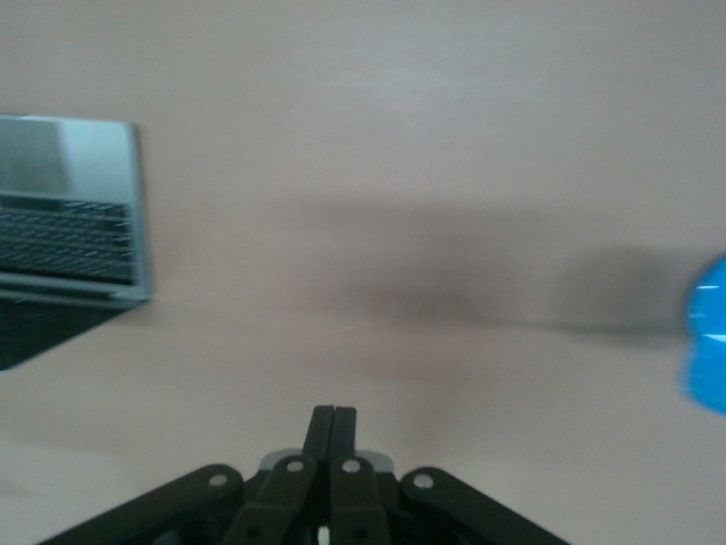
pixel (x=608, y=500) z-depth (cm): 57.5
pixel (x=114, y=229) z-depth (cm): 52.0
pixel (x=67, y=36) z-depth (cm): 46.5
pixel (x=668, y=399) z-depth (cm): 52.0
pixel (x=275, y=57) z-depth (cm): 44.9
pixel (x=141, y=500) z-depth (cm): 10.3
